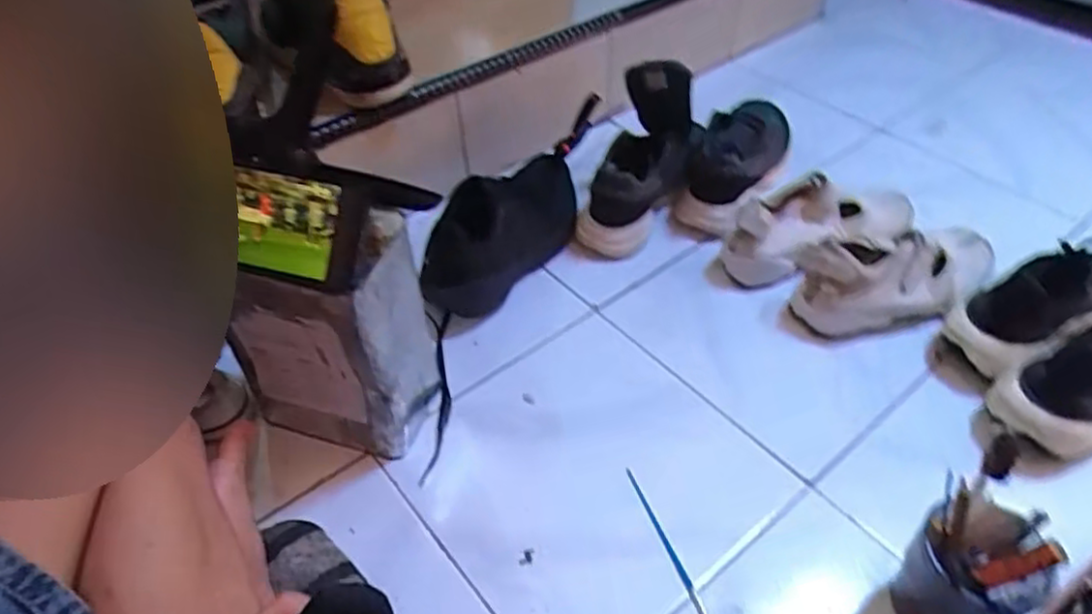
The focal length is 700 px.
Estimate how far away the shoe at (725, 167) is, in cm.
99.7
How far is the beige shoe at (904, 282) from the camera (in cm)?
80.4
